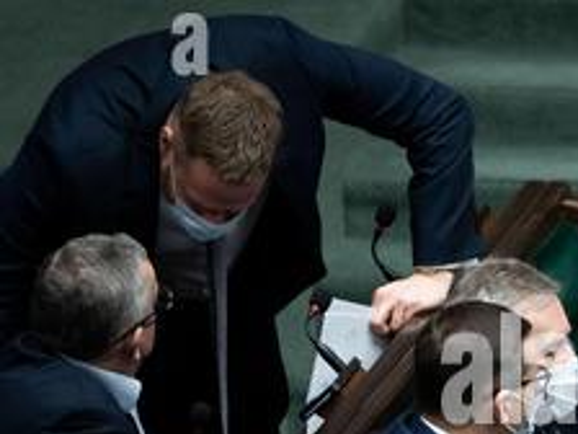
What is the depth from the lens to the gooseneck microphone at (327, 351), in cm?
1338.3
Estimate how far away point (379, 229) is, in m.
13.609
